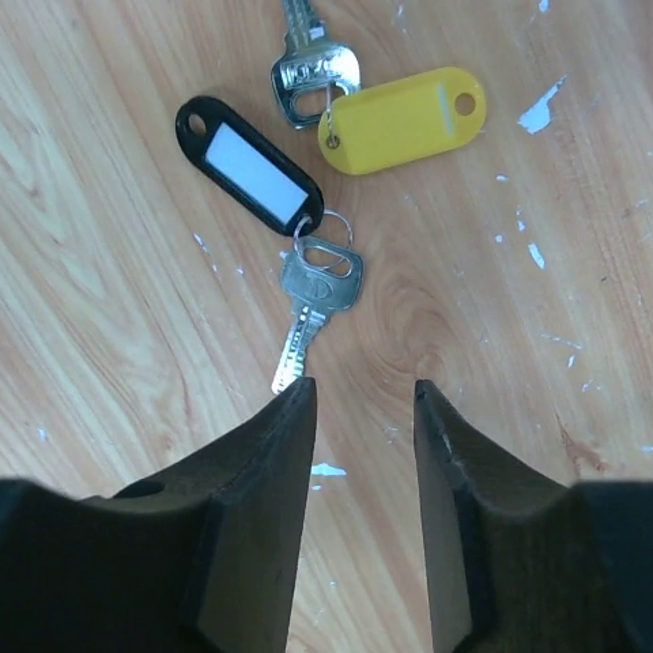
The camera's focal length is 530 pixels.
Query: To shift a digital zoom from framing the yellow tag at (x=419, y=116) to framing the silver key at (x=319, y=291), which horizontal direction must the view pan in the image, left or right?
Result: left
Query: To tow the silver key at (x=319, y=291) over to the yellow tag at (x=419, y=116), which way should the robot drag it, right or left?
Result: right
